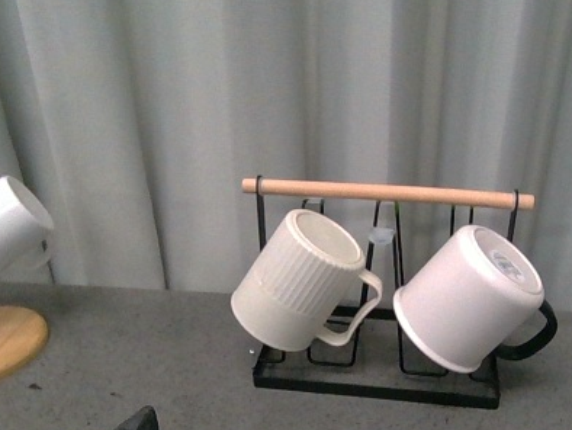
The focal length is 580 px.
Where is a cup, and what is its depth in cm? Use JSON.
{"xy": [311, 262], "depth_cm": 44.5}
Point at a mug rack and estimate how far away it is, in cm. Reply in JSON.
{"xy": [378, 365], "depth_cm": 56.6}
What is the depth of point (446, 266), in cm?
44.4
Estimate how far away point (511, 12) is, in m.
0.516
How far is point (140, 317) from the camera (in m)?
0.642
